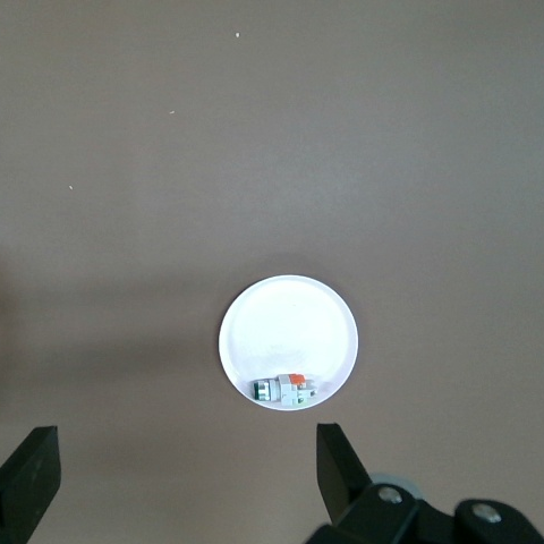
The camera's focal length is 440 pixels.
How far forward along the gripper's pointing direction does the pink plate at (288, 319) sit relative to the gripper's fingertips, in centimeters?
42.6 centimeters.
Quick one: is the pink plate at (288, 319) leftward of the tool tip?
Nope.
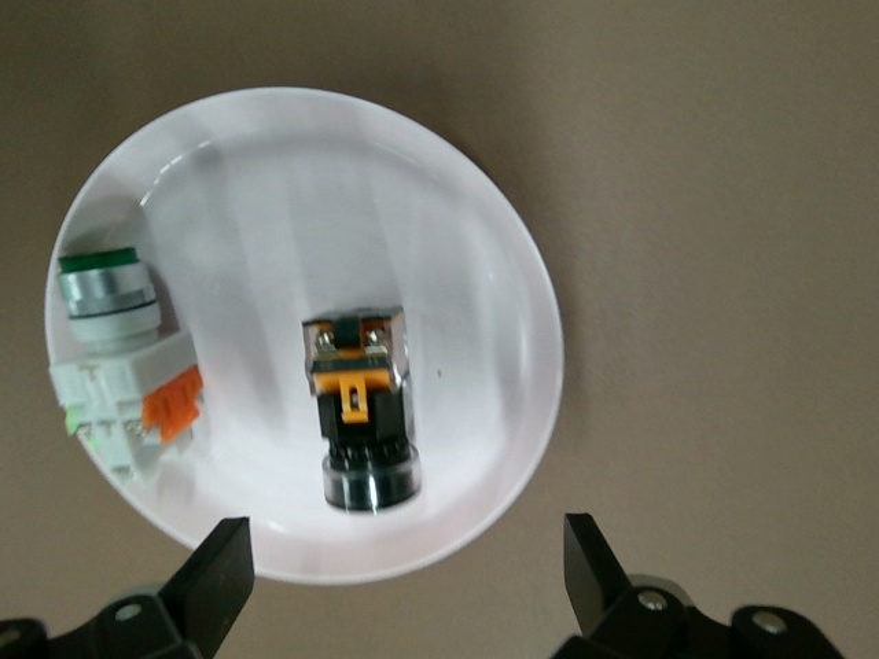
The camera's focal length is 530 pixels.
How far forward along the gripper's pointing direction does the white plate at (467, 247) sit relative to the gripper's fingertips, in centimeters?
3.4 centimeters.
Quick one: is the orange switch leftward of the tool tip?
Yep.
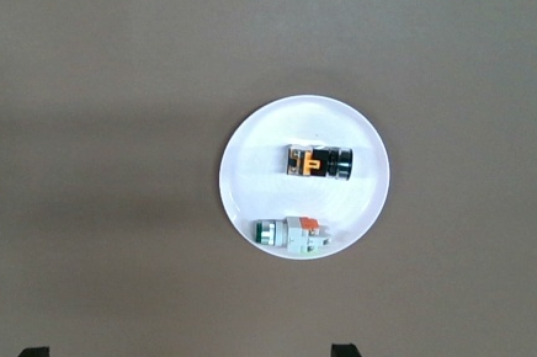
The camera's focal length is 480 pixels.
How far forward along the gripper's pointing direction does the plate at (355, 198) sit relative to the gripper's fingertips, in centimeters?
37.4 centimeters.
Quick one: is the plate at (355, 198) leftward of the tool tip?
Nope.
